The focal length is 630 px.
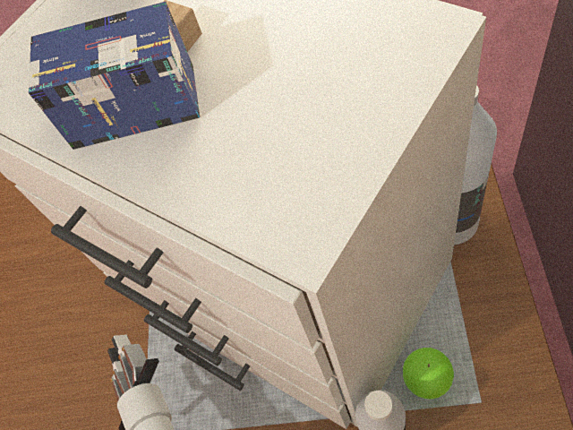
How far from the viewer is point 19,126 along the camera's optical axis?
1.870 ft

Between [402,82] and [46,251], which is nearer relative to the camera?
[402,82]

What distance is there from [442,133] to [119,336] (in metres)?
0.506

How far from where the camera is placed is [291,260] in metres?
0.460

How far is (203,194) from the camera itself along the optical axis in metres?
0.500

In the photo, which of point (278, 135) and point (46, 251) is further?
point (46, 251)

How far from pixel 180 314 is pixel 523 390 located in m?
0.472

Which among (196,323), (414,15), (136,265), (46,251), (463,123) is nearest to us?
(414,15)

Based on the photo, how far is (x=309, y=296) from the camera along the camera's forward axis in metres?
0.460

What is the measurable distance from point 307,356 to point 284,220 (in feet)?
0.548

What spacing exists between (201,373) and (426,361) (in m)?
0.331

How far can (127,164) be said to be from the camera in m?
0.528

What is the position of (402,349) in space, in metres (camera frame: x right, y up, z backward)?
(0.166, -0.193, -0.902)

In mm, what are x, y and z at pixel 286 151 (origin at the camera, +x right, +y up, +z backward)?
(0, 51, -508)

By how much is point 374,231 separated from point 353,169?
57 millimetres

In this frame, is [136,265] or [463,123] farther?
[136,265]

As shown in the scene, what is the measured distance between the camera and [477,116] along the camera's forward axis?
0.746m

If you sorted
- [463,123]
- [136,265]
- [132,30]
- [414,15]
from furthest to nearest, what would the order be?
1. [136,265]
2. [463,123]
3. [414,15]
4. [132,30]

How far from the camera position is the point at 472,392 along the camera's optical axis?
33.89 inches

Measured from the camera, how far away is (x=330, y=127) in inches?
20.16

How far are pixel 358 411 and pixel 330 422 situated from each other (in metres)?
0.148

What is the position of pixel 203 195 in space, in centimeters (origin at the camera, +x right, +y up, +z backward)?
(-6.6, 1.5, -50.0)

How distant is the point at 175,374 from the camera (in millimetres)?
944
